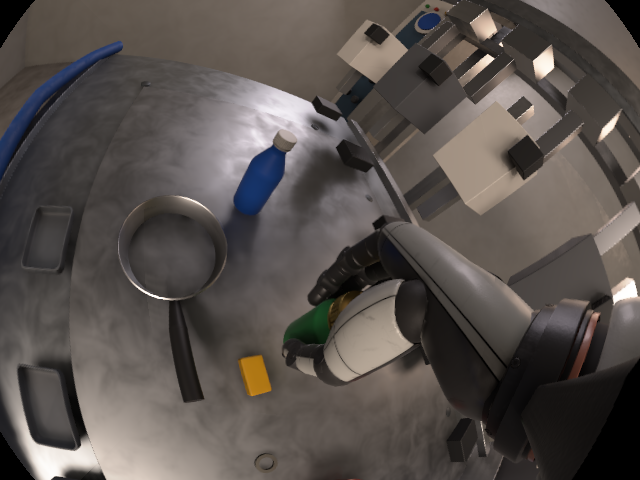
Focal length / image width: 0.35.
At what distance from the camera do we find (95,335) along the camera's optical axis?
146 mm

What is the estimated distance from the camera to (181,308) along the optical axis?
0.695ft

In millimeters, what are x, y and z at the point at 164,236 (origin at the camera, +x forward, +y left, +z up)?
(261, 216, 5)

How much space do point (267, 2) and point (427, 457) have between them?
3410 millimetres

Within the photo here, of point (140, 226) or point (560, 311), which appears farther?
point (140, 226)

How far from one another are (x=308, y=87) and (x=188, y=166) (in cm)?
313.1

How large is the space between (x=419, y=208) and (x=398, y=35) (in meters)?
1.336

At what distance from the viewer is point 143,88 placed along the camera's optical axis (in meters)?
0.345

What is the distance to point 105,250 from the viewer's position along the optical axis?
0.644 feet

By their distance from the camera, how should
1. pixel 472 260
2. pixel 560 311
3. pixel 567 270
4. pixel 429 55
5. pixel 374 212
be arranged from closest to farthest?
pixel 560 311 → pixel 567 270 → pixel 429 55 → pixel 374 212 → pixel 472 260

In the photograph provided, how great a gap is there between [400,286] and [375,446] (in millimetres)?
368

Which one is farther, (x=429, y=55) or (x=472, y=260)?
(x=472, y=260)

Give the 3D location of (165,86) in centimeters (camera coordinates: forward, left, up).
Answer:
(40.5, 41.8, 41.5)

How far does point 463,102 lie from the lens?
2.013 m

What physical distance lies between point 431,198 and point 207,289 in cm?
46.1

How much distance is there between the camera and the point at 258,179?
307mm

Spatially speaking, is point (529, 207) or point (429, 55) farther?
point (529, 207)

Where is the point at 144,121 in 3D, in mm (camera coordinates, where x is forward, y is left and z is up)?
(315, 359, 242)

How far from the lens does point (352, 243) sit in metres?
0.492

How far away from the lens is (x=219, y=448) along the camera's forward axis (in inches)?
6.39

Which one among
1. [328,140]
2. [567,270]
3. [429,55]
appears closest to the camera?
[567,270]

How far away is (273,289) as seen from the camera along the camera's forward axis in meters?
0.326

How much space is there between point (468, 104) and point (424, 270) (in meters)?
3.059
